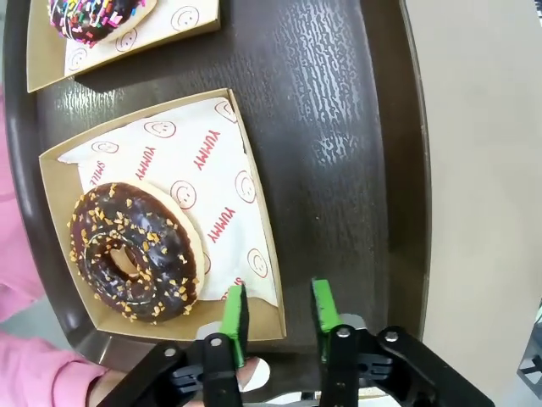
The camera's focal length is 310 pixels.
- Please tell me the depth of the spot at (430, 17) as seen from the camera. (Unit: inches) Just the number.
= 11.5
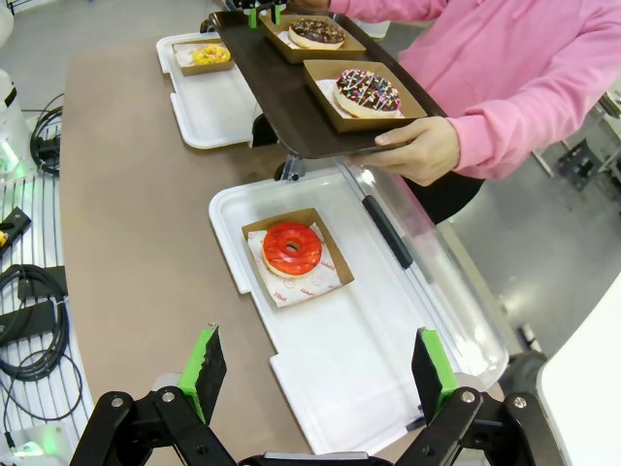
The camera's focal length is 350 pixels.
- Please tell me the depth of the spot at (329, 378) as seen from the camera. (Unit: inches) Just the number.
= 18.2
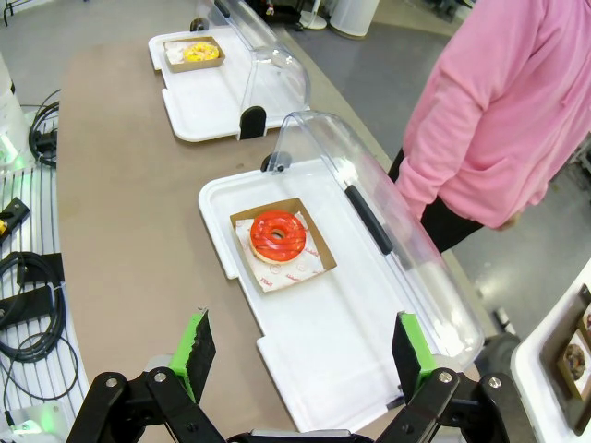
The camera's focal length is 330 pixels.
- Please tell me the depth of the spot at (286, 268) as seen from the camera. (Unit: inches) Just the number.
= 20.7
